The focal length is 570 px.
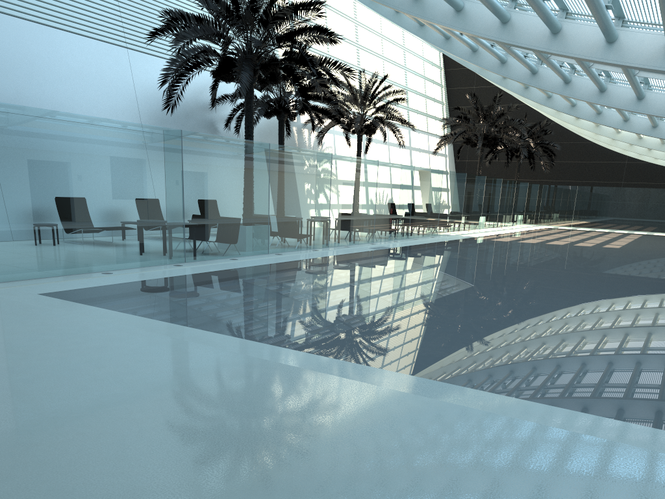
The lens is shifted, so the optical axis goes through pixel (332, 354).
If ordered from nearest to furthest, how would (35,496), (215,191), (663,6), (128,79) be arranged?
(35,496) < (663,6) < (215,191) < (128,79)

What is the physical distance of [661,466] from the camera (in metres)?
3.60

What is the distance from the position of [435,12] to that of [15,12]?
1143cm

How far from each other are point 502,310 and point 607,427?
4604mm

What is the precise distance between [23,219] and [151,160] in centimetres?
282

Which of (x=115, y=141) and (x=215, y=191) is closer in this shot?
(x=115, y=141)

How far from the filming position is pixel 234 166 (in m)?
12.7

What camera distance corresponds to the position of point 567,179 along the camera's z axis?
38.3 metres

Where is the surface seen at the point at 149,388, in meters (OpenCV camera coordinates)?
(-1.48, 0.27, 4.57)

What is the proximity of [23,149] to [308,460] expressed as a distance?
801 cm

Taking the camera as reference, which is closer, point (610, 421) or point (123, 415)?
point (123, 415)

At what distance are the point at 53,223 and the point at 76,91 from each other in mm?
9336

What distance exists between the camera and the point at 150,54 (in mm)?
18732

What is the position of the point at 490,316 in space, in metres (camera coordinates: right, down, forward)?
(2.29, -0.56, 8.21)

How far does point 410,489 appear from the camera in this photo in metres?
3.17

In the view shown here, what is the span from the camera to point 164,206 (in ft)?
37.0

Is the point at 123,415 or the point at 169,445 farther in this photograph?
the point at 123,415

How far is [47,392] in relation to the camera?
4.38m

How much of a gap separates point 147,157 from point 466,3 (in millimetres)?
6676

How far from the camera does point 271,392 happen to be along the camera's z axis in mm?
4589

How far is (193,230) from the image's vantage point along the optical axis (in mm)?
12069

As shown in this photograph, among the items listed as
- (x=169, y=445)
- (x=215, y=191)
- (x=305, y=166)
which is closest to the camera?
(x=169, y=445)

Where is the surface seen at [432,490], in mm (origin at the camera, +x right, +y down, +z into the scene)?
(563, 759, 3176)
